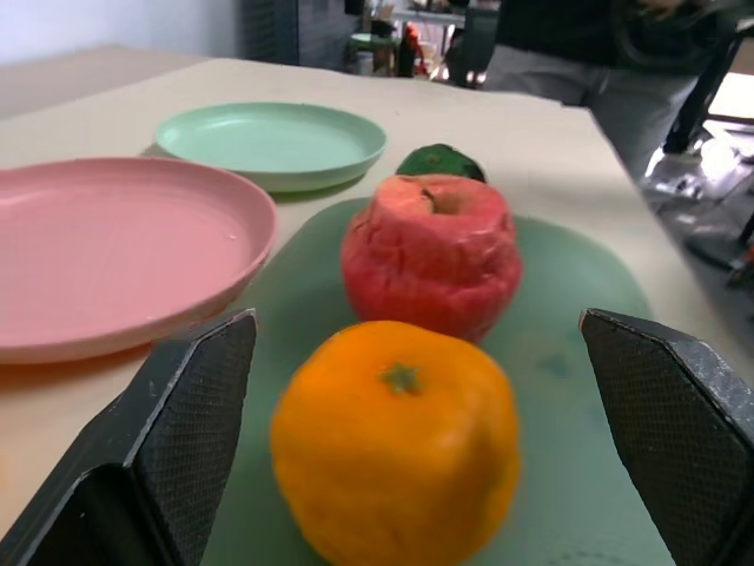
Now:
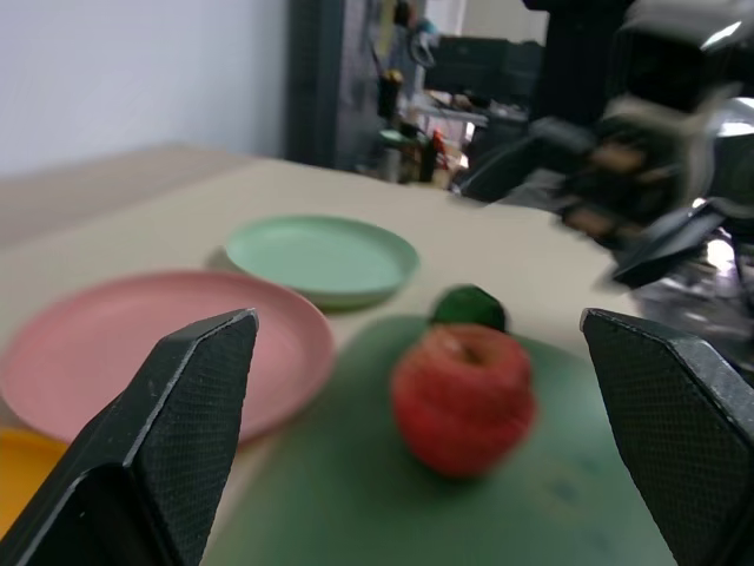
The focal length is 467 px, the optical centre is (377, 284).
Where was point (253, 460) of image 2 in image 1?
hidden
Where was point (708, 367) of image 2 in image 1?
on the gripper
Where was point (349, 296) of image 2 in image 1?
[303, 177]
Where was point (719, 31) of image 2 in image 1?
out of view
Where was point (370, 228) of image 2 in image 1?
[331, 113]
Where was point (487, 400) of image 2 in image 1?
[455, 251]
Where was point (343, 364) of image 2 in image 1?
[295, 248]
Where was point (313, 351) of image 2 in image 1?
[257, 234]
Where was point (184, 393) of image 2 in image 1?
on the gripper
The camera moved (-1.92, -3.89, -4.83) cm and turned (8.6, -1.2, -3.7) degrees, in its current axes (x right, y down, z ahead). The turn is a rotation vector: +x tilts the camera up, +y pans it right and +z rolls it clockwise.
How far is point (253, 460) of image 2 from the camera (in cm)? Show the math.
Match in image 1: hidden, so can't triangulate
Estimated depth: about 24.2 cm
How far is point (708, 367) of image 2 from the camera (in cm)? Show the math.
Match in image 1: it moves with the camera, so can't triangulate
Estimated depth: about 6.8 cm
